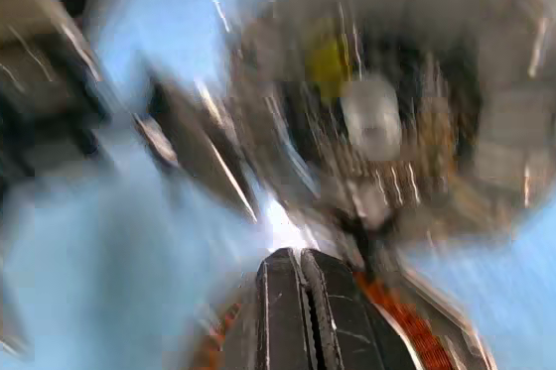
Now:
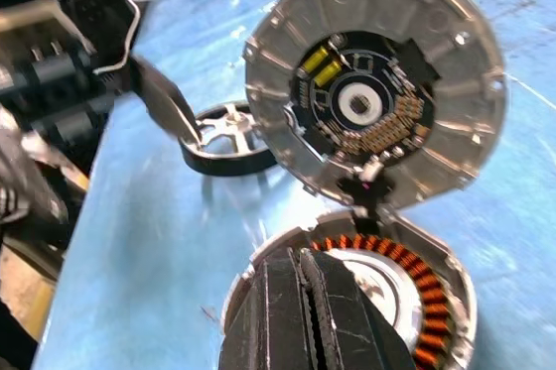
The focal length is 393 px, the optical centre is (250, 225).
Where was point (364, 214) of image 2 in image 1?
[361, 263]
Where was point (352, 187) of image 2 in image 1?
[349, 225]
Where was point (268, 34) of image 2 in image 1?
[260, 20]
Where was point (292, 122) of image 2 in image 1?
[282, 135]
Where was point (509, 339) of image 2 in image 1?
out of view
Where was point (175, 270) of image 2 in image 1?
[128, 293]
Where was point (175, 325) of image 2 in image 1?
[120, 365]
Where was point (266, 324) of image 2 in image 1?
on the gripper
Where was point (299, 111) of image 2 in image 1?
[292, 126]
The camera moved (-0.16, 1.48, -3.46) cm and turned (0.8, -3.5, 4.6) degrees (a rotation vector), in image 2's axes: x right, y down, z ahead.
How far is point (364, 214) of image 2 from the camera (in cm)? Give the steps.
In image 1: (361, 263)
Lens distortion: small
With the camera's turn undone = (361, 263) rotated by (-0.8, 3.5, -4.6) degrees = (391, 259)
Shift in y = 259 - 214 = 45 px
Pixels from centre = 259 - 225 = 34 px
Depth = (focal length * move down - pixels from centre * move ahead) / shift = (393 * 1.48 - 34 * (-3.46)) / 45 = (581.64 - (-117.64)) / 45 = 699.28 / 45 = 15.5 cm
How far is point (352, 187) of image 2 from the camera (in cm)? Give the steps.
In image 1: (349, 225)
Lens distortion: small
With the camera's turn undone = (349, 225) rotated by (-0.8, 3.5, -4.6) degrees = (375, 221)
Shift in y = 221 - 187 = 34 px
Pixels from centre = 221 - 225 = -4 px
Depth = (focal length * move down - pixels from centre * move ahead) / shift = (393 * 1.48 - (-4) * (-3.46)) / 34 = (581.64 - 13.84) / 34 = 567.8 / 34 = 16.7 cm
